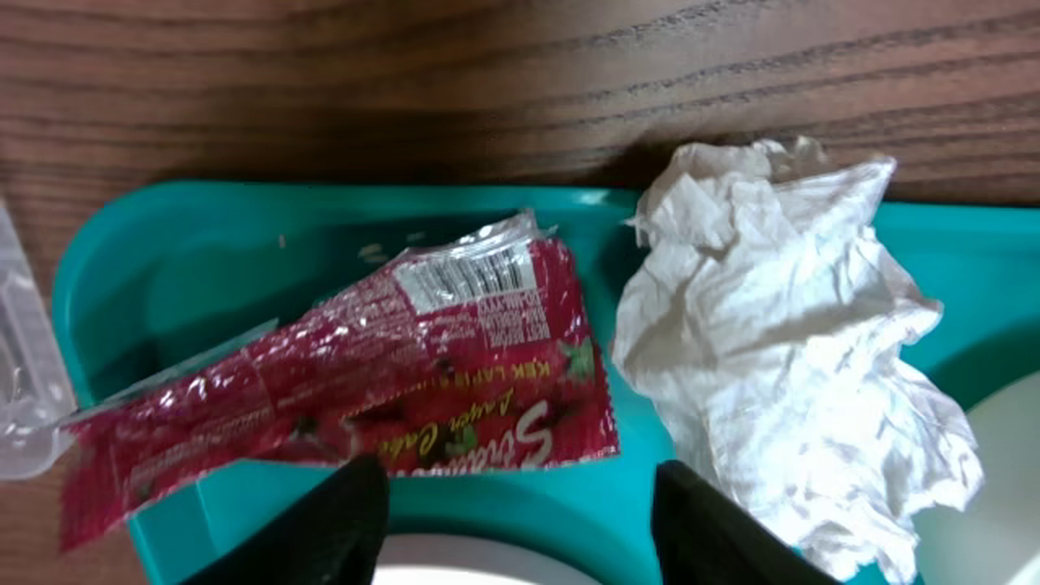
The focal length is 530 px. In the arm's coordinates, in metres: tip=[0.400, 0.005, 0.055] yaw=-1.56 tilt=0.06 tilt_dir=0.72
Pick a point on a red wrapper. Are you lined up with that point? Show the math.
Red wrapper: pixel (434, 372)
Where the gripper would land: (526, 357)
Offset right in the image ≈ -0.024 m
Offset up in the image ≈ -0.005 m
Image right, in the arm's axes = (cos(yaw), sin(yaw)) = (cos(-1.56), sin(-1.56)) = (0.011, -1.000)
Image up, in the arm's axes = (-sin(yaw), cos(yaw)) = (1.000, 0.011)
Move = offset right * image right + offset up * image up = -0.024 * (0.011, -1.000) + (-0.005) * (1.000, 0.011) = (-0.005, 0.024) m
Goal = tip + move = (0.400, 0.005) + (-0.005, 0.024) = (0.395, 0.029) m
Distance to move = sqrt((-0.005)^2 + 0.024^2) = 0.025 m
Lined up (within 0.02 m)? 0.025 >= 0.02, so no
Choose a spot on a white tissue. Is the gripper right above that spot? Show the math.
White tissue: pixel (774, 307)
Where the gripper would land: (526, 357)
Offset right in the image ≈ 0.048 m
Offset up in the image ≈ 0.027 m
Image right, in the arm's axes = (cos(yaw), sin(yaw)) = (cos(-1.56), sin(-1.56)) = (0.011, -1.000)
Image up, in the arm's axes = (-sin(yaw), cos(yaw)) = (1.000, 0.011)
Move = offset right * image right + offset up * image up = 0.048 * (0.011, -1.000) + 0.027 * (1.000, 0.011) = (0.028, -0.048) m
Goal = tip + move = (0.400, 0.005) + (0.028, -0.048) = (0.428, -0.043) m
Distance to move = sqrt(0.028^2 + (-0.048)^2) = 0.056 m
Lined up (within 0.02 m)? 0.056 >= 0.02, so no
